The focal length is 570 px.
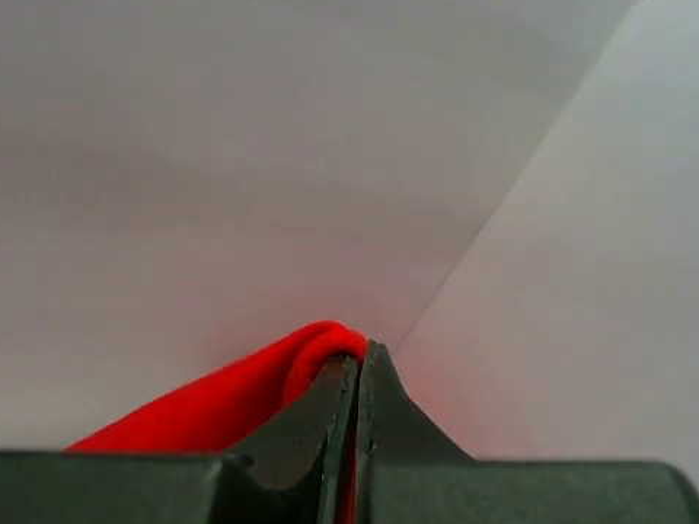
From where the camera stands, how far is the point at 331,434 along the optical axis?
3.38 inches

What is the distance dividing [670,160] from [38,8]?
44.9 cm

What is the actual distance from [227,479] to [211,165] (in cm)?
43.8

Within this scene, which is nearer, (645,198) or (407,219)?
(645,198)

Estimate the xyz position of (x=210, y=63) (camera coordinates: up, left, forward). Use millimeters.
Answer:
(135, 94, 402)

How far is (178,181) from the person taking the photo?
1.484ft

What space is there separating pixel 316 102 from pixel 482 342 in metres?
0.306

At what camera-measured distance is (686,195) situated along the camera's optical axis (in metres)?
0.429

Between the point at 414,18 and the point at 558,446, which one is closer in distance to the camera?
the point at 414,18

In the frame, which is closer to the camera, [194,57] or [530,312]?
[194,57]

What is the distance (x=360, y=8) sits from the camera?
41.3 cm

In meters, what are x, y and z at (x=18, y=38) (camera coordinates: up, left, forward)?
(0.130, 0.193, 0.351)

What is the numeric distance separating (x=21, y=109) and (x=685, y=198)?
0.474 m

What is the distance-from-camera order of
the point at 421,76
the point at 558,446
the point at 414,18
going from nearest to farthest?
the point at 414,18
the point at 421,76
the point at 558,446

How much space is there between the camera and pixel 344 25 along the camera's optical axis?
417mm

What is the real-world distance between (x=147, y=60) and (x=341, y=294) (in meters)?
0.307

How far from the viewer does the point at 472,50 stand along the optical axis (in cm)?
46.6

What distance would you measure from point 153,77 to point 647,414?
0.448 m

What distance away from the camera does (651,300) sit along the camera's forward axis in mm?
445

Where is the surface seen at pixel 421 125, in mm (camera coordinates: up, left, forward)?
(118, -63, 500)

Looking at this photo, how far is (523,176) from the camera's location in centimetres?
57.2

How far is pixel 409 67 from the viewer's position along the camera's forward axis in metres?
0.458

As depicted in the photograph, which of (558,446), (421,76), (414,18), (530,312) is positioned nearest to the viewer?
(414,18)
